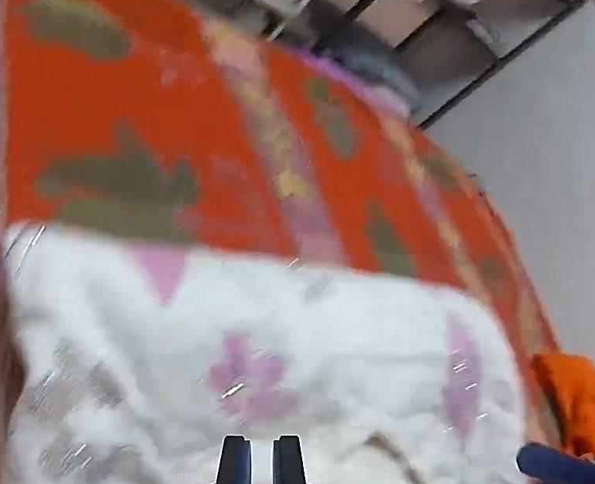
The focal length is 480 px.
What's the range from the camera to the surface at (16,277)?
141 millimetres

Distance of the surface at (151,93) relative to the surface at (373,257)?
213 millimetres

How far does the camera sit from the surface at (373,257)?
389 millimetres

